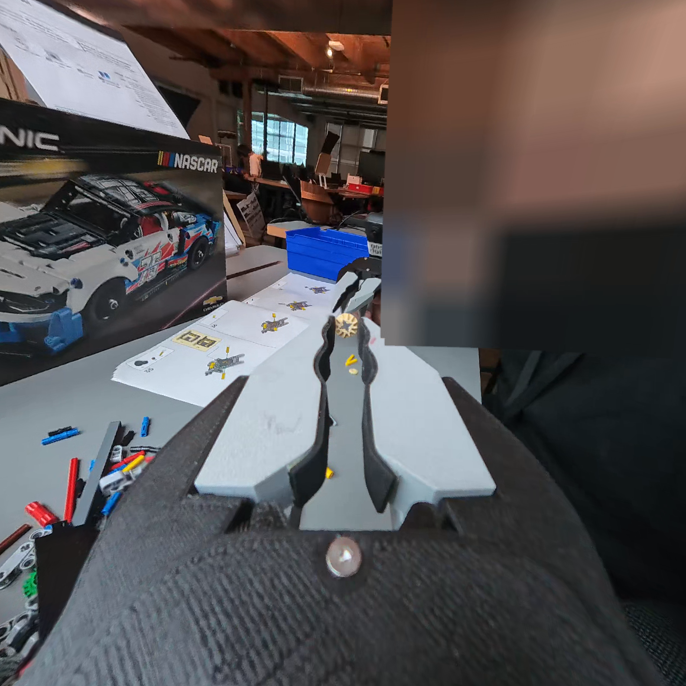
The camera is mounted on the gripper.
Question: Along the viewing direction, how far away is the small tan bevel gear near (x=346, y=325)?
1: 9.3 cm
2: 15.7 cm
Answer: 2

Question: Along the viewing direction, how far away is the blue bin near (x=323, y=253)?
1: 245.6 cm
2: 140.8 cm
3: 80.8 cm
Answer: 3

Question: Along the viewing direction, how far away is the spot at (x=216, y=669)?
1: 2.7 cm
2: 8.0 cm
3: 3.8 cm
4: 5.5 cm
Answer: 3

